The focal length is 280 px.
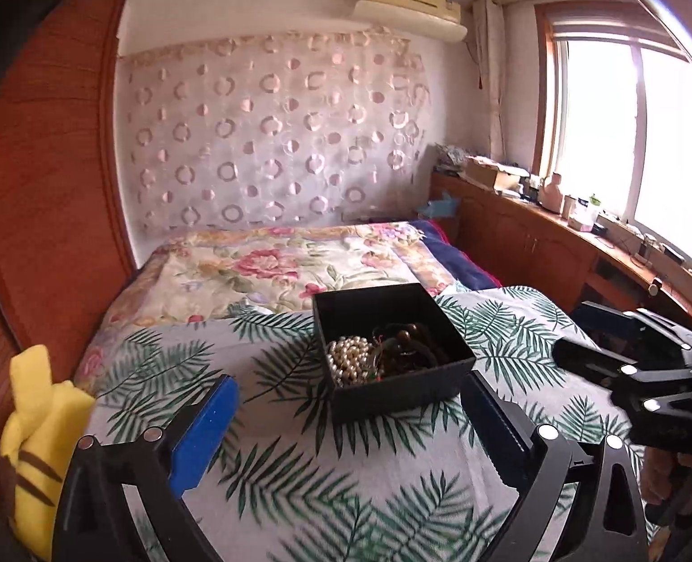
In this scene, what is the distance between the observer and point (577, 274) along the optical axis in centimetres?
98.1

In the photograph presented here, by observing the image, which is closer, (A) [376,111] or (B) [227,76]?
(B) [227,76]

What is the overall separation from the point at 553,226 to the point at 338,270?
1.111 meters

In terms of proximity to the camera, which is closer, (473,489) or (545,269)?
(473,489)

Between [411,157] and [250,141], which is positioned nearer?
[250,141]

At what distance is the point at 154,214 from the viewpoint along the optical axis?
1.693m

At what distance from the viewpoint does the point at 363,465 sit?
18.5 cm

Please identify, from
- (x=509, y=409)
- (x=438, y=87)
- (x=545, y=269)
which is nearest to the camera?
(x=509, y=409)

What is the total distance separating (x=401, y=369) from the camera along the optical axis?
265 millimetres

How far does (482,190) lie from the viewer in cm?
158.5

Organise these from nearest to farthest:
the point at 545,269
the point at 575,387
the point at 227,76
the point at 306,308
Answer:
1. the point at 575,387
2. the point at 306,308
3. the point at 545,269
4. the point at 227,76

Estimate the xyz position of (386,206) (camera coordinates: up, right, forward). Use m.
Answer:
(0.601, 0.321, 2.147)

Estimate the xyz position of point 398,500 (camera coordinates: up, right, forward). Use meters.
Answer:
(-0.165, 0.039, 0.157)

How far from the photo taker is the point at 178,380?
9.59 inches

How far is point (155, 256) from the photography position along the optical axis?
3.508ft

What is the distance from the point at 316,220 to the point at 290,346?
1.893 m

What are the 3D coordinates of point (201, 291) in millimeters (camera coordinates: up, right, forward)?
(-31, -502, 871)

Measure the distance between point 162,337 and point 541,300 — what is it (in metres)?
0.590

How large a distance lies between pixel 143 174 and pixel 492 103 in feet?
8.697

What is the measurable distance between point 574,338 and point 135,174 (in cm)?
242.0

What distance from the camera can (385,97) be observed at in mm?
1709

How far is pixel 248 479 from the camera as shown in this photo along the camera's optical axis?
0.166 metres

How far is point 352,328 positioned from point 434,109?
2.219 m
